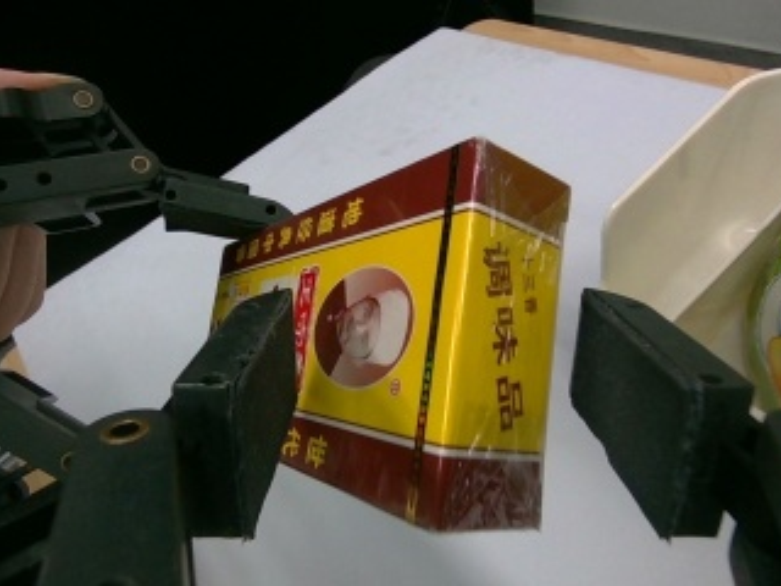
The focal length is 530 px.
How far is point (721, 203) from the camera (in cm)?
27.4
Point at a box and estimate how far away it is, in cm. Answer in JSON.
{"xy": [416, 262], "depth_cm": 9.2}
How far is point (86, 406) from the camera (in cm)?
34.8
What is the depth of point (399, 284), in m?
0.095
